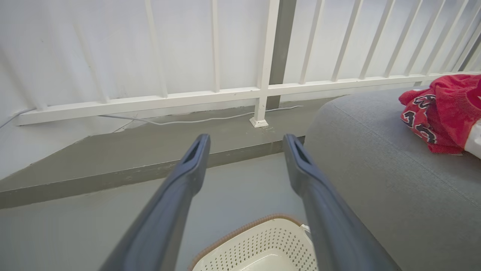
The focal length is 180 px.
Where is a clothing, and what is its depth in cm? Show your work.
Location: (440, 113)
Endpoints: (439, 77), (439, 153)
Apparent size = 153 − 77 = 76 px
Real size ≈ 15.1 cm
Distance = focal length × real size / apparent size = 180 × 15.1 / 76 = 35.8 cm
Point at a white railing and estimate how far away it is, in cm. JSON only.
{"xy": [259, 90], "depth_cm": 78.2}
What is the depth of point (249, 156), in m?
0.784
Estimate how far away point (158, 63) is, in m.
0.599
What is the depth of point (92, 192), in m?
0.619
